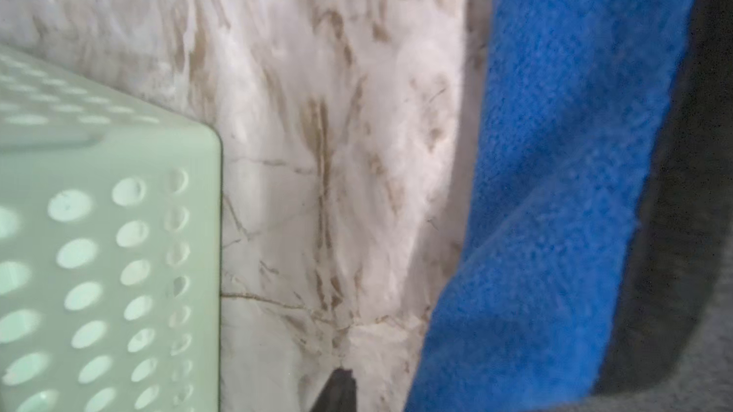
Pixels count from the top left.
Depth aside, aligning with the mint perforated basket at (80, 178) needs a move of 0.09 m left and 0.05 m up.
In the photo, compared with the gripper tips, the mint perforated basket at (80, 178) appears higher.
